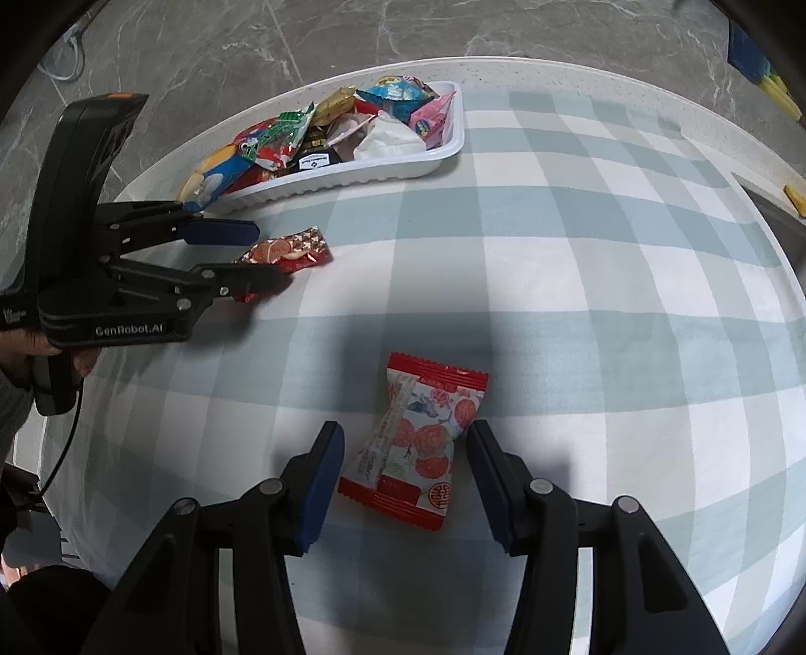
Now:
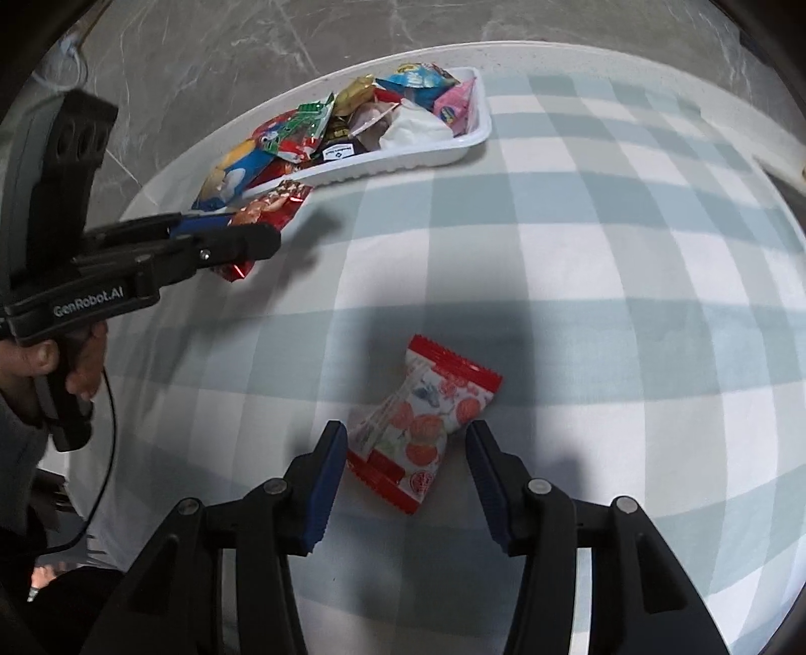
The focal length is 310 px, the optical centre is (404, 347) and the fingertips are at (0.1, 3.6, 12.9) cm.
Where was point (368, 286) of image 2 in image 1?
[334, 295]
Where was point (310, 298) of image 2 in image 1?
[276, 305]
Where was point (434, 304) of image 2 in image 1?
[396, 314]
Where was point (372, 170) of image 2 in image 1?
[345, 180]
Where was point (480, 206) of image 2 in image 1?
[448, 219]
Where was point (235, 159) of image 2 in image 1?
[214, 164]
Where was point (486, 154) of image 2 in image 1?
[458, 168]
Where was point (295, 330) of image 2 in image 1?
[260, 336]
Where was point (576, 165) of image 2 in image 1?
[547, 179]
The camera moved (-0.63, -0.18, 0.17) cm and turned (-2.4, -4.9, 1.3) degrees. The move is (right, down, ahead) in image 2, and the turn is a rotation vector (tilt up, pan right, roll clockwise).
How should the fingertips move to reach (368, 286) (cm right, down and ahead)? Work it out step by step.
Match in image 1: (334, 295)
Lens distortion: small
Without the rotation = (334, 295) rotated by (2.4, 4.9, -1.3) degrees = (360, 284)
Shift in x = 360 − 368 = -8 px, too small to triangulate
Estimated depth ≈ 17.1 cm
Right of the camera = (x − centre x) × depth / focal length = (368 − 404) × 17.1 / 310 = -2.0 cm
Down from the camera = (y − centre y) × depth / focal length = (286 − 347) × 17.1 / 310 = -3.4 cm
From the fingertips = (right, down, depth) − fingertips = (-2.0, -3.4, 17.1) − (0.1, 3.6, 12.9) = (-2.1, -7.0, 4.2) cm
Is that point where the fingertips would close? no
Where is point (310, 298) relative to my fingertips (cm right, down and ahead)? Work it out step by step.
Match in image 1: (276, 305)
Lens distortion: small
Without the rotation = (276, 305) rotated by (2.4, 4.9, -1.3) degrees = (304, 296)
Shift in x = 304 − 310 = -6 px, too small to triangulate
Estimated depth ≈ 18.1 cm
Right of the camera ≈ -5.8 cm
Down from the camera ≈ -3.0 cm
From the fingertips = (right, down, depth) − fingertips = (-5.8, -3.0, 18.1) − (0.1, 3.6, 12.9) = (-5.9, -6.6, 5.2) cm
Is that point where the fingertips would close? no
